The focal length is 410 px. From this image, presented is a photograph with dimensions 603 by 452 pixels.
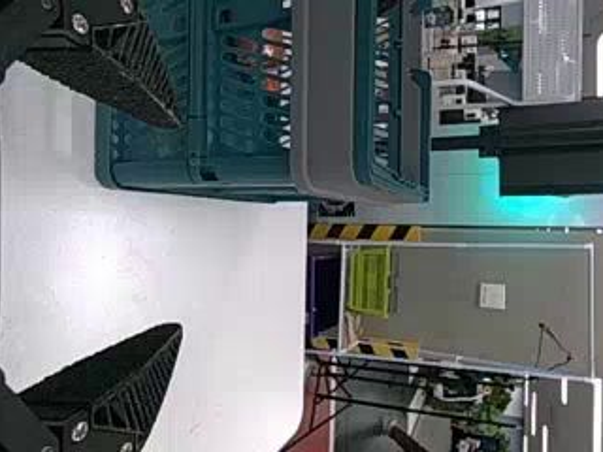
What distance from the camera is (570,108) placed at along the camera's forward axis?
1.33m

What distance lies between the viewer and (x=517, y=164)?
136.7 centimetres

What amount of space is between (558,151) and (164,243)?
134.7 cm

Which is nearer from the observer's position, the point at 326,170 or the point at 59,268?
the point at 326,170

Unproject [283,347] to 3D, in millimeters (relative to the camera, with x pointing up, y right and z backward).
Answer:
(-206, -28, -699)

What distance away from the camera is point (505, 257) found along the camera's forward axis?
200.4 cm

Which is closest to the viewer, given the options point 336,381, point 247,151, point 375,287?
point 247,151

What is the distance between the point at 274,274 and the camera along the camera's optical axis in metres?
0.66

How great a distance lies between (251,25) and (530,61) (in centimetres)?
150.9

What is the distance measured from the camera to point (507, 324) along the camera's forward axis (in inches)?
78.21

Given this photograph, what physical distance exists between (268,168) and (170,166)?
0.09 m

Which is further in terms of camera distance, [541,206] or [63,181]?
[541,206]

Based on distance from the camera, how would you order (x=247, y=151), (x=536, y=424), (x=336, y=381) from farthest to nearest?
(x=536, y=424) → (x=336, y=381) → (x=247, y=151)

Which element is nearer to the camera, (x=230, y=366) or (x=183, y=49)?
(x=183, y=49)

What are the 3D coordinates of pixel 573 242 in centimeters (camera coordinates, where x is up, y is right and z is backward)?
(-7.9, 133.0, -186.7)

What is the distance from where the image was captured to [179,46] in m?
0.33

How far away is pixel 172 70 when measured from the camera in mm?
337

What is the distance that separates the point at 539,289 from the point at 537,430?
3504 millimetres

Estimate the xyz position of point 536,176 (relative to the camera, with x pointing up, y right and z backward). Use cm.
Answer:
(17.7, 82.9, -136.5)

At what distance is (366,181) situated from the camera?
0.28 meters

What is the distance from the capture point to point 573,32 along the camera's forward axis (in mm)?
1367

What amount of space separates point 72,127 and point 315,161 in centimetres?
20.7

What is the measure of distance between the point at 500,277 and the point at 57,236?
208.4 cm
